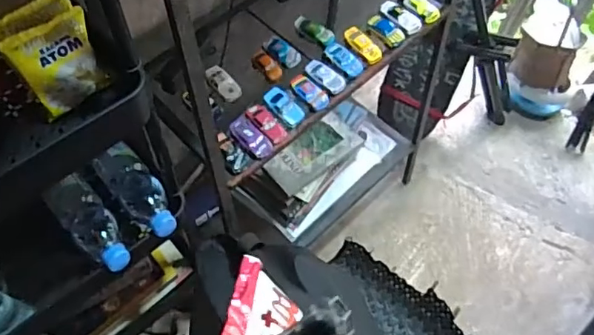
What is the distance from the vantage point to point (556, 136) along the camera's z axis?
1699mm

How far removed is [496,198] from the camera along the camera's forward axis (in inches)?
62.43

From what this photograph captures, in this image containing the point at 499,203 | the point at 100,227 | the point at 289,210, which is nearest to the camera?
the point at 100,227

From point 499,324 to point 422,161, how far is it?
472 millimetres

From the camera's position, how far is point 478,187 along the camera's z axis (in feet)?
5.230

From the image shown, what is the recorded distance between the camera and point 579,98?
182.1 cm

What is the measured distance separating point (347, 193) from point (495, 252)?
44.3cm

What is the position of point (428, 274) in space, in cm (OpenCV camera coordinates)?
(33.3, 26.8, 145.1)

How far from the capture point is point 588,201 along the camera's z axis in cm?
159.7

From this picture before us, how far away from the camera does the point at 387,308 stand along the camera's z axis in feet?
3.191

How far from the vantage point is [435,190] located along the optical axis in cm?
155.4

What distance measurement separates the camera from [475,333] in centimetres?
140.6

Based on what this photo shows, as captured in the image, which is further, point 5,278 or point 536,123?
point 536,123

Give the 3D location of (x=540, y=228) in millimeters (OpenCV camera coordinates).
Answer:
(646, 154, 1522)

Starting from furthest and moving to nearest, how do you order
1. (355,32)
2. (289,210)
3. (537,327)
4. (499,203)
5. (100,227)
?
(499,203) > (537,327) > (289,210) > (355,32) > (100,227)

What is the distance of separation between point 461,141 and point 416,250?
15.81 inches

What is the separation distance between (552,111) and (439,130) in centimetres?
38.2

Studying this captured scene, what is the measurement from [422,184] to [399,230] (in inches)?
6.09

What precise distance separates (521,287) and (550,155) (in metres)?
0.439

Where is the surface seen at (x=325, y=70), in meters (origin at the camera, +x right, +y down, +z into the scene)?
(0.047, -0.171, 0.907)

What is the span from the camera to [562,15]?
1.593m

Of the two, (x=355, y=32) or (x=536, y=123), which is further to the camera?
(x=536, y=123)

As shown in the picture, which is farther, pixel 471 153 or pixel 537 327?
pixel 471 153
